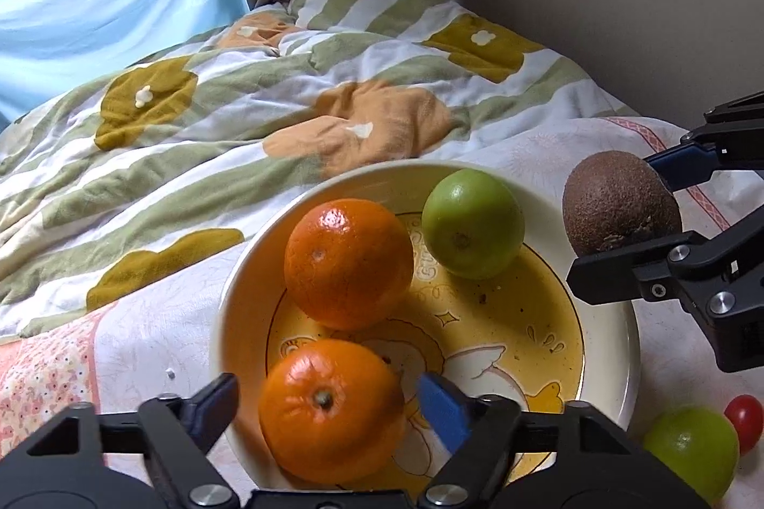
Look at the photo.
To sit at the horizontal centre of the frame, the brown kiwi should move left.
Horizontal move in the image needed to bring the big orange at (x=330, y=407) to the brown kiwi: right.
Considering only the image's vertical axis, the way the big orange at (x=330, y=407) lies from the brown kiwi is down.
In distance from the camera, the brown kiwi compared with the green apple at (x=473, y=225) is closer.
